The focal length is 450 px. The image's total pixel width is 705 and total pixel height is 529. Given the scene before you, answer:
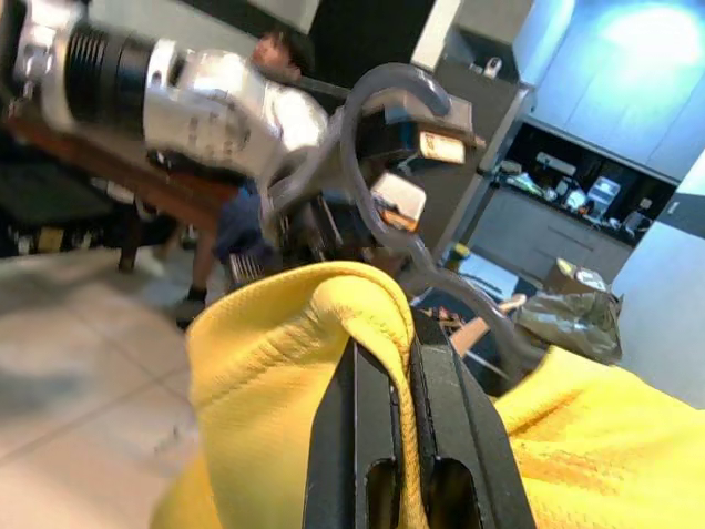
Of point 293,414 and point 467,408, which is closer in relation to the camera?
point 467,408

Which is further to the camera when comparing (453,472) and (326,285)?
(326,285)

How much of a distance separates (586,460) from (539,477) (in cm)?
1.0

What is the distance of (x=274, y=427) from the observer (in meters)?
0.111

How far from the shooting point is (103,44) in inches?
9.65

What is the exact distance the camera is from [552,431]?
0.103 meters

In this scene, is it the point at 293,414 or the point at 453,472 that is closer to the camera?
the point at 453,472

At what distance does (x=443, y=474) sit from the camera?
6.7 cm

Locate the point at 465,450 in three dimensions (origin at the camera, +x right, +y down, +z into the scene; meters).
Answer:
(0.017, 0.028, 0.067)

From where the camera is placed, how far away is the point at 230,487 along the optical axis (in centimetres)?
11.7

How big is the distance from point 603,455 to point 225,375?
91 mm

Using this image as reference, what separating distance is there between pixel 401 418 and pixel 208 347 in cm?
7.5

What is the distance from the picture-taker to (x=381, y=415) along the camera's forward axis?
0.229 ft

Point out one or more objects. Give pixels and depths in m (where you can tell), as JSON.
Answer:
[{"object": "hook", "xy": [351, 134]}, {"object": "shirt", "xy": [287, 333], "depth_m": 0.113}, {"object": "person", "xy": [281, 54]}]

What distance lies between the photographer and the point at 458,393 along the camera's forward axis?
0.076 meters

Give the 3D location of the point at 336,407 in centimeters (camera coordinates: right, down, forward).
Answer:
(-0.3, 2.3, 7.4)

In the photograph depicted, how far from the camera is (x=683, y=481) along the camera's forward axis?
9.0cm
